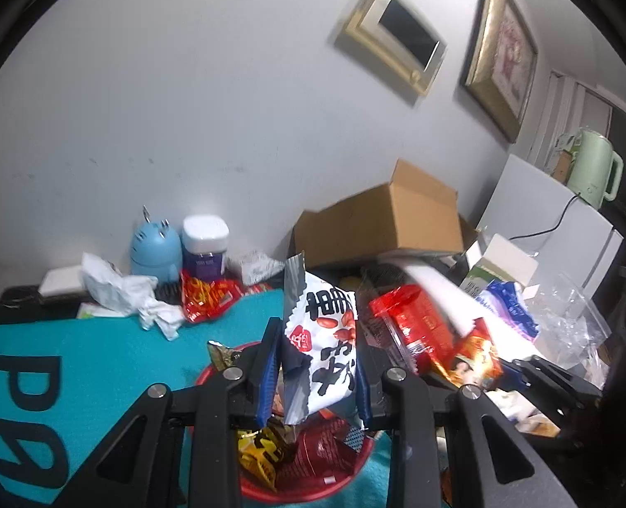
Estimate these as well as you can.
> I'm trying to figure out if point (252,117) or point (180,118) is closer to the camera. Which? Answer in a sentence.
I'd say point (180,118).
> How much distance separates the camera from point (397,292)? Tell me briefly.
37.1 cm or so.
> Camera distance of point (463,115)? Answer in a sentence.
The depth is 52.9 cm.
